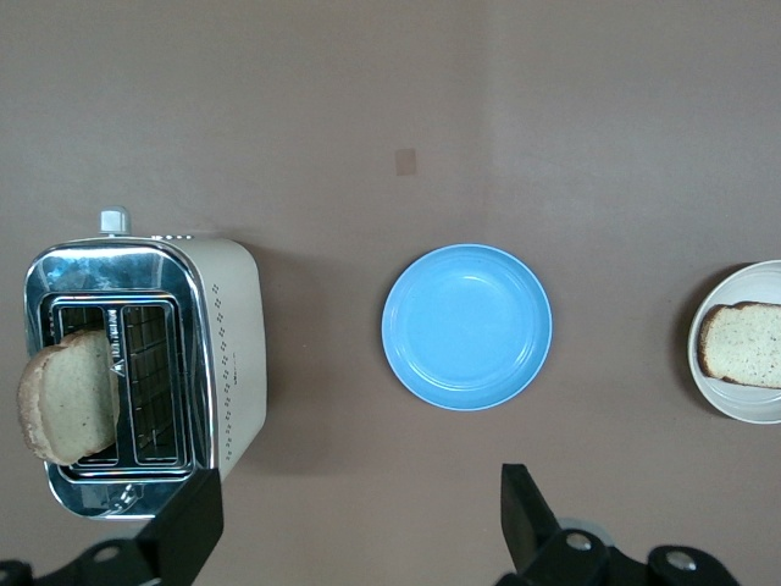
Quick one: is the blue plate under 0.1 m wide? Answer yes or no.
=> no
